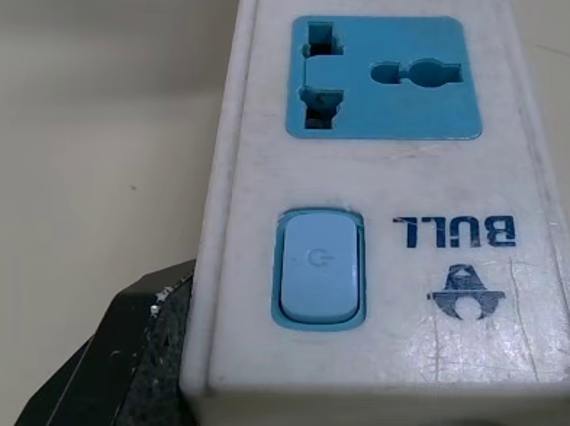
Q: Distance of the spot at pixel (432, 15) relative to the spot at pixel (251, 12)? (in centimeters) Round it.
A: approximately 4 cm
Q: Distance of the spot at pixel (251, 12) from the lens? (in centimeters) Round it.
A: approximately 12 cm
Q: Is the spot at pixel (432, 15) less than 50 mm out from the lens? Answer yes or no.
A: no
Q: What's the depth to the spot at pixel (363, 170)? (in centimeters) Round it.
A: approximately 9 cm
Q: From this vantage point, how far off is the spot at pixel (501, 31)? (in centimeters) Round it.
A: approximately 11 cm
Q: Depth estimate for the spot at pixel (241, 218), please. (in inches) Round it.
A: approximately 3 in
